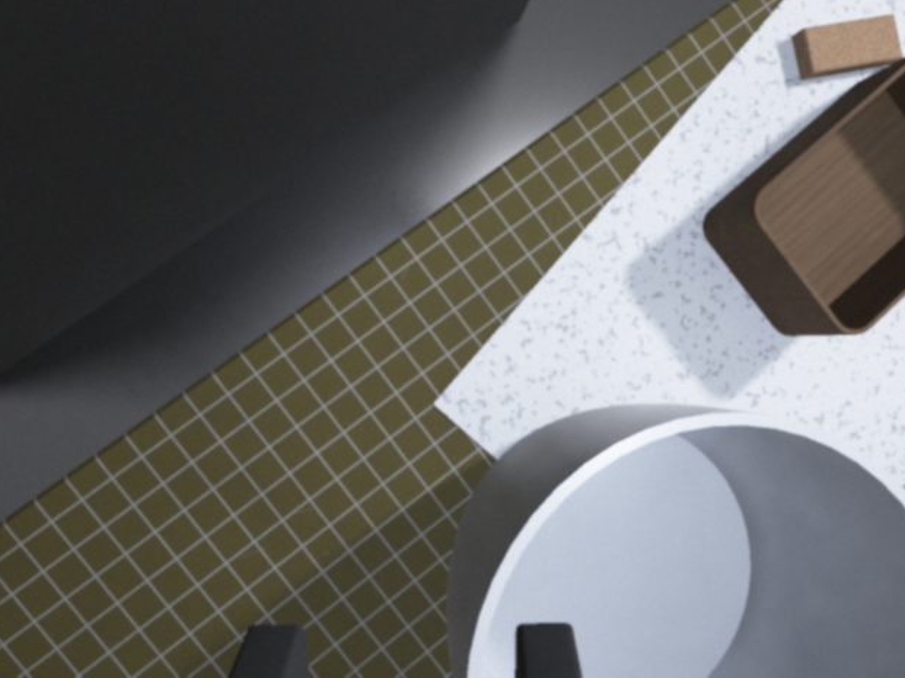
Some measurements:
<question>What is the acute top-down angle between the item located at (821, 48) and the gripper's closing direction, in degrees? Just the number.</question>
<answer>12</answer>
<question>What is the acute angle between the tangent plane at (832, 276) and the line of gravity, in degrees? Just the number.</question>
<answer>90</answer>
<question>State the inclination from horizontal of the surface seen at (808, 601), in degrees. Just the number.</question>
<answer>84</answer>
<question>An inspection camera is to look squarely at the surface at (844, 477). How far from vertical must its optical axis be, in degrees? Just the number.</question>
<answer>89</answer>
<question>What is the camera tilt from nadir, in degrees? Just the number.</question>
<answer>8</answer>
